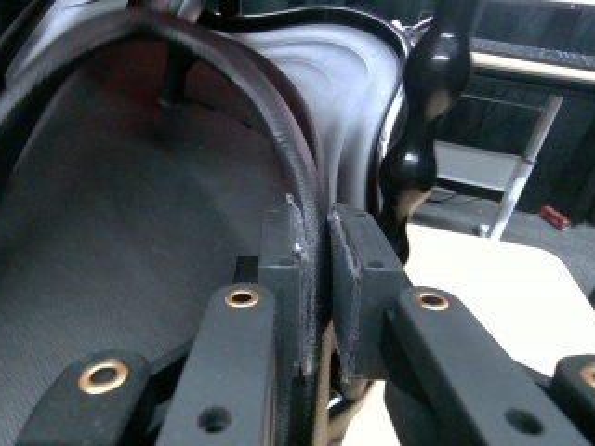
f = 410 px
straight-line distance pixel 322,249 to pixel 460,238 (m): 0.439
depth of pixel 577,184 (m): 1.885
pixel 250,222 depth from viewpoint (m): 0.153
